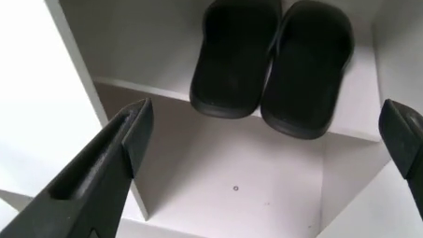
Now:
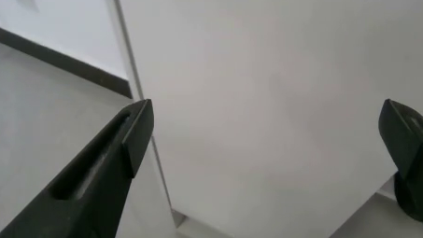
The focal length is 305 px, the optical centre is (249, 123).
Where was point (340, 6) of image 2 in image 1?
out of view
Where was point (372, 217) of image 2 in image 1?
[239, 160]
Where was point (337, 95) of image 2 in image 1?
out of view
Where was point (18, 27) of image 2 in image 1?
out of view
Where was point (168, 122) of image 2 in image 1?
out of view
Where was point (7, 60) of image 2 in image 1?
out of view
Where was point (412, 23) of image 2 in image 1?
out of view
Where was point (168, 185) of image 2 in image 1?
out of view
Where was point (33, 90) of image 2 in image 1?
out of view
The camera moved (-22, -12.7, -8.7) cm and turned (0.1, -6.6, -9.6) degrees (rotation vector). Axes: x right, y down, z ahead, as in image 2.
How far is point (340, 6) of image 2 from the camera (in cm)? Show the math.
Match in image 1: out of view, so can't triangulate
Estimated depth: about 19.5 cm
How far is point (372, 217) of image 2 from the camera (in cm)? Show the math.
Match in image 1: (239, 160)
Lens distortion: small
Without the rotation = (239, 160) rotated by (-0.1, 6.6, 9.6) degrees = (268, 161)
Parallax in x = 268 - 372 = -104 px
Pixels from centre = 268 - 249 = 19 px
Depth = (focal length * move right - pixels from centre * move ahead) / parallax = (305 * (-22) - 19 * (-8.7)) / (-104) = (-6710 - (-165.3)) / (-104) = -6544.7 / (-104) = 62.9 cm
